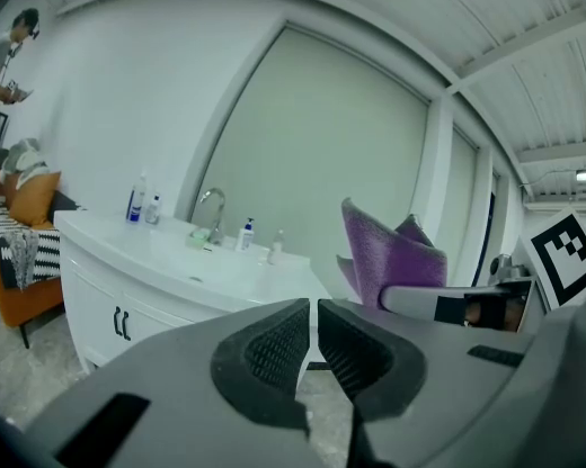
<question>Along the viewing direction, how far away is the surface at <362, 119>? I need it in cm. Leave out the unit.</question>
<answer>103.3</answer>
<question>what depth is the surface at <292, 168> at
I need it in cm. Leave out the unit.</question>
<answer>102.9</answer>
<question>Does the camera see the surface at <298, 258> from a shorter distance than the surface at <318, 195>?</question>
<answer>yes</answer>
<question>How far is the surface at <299, 186> away from the surface at <308, 262>? I need it in cm. Leave out the unit.</question>
<answer>48.4</answer>
<question>Would the surface at <450, 203> be farther from the viewpoint than the surface at <299, 186>?</question>
<answer>yes</answer>
<question>Determine whether the surface at <308, 262> is located at a distance greater than 60 cm from the camera.</question>
<answer>yes</answer>
<question>The surface at <292, 168> from the surface at <298, 258>, distance? I need it in cm. Leave out the unit.</question>
<answer>56.1</answer>
